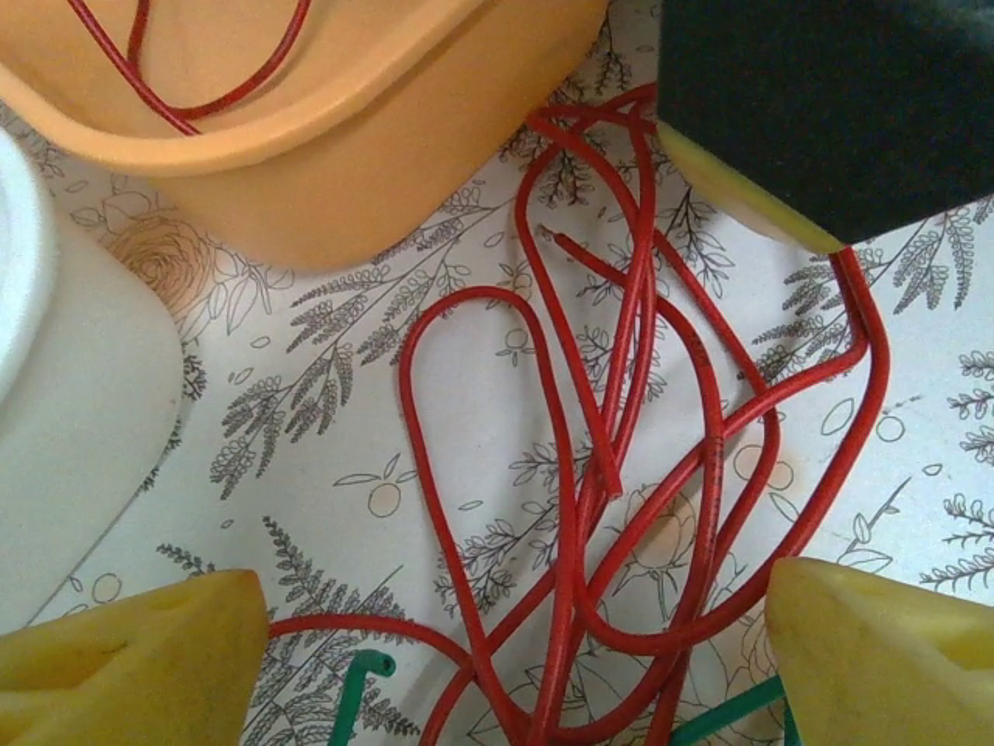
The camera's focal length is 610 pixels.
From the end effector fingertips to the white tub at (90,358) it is 3.9 in.
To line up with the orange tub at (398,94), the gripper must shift left.
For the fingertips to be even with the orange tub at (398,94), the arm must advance 2.5 in.
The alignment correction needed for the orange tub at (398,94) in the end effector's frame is 0.9 in to the left and 2.7 in up.
